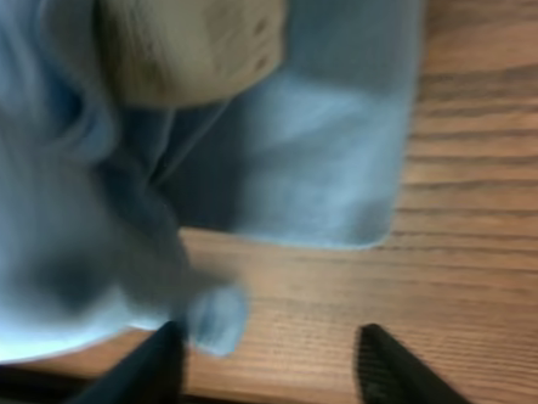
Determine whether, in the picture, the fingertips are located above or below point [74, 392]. In the picture, the fingertips are above point [74, 392].
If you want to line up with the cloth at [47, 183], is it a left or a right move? Left, I think.
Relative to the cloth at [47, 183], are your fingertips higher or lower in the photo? The fingertips are lower in the photo.
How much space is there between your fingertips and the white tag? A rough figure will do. I'd put it at 3 in.
